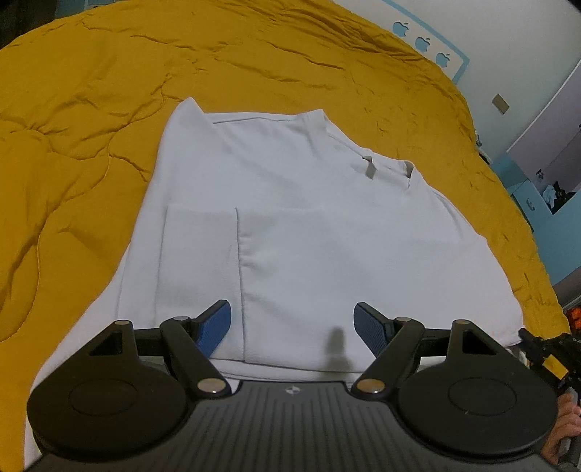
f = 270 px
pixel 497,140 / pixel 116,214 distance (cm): 231.1
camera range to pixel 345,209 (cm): 25.8
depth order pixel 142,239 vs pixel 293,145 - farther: pixel 293,145
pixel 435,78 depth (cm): 111.7
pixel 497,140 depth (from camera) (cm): 154.5
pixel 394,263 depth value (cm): 23.6
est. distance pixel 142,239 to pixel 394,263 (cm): 20.3
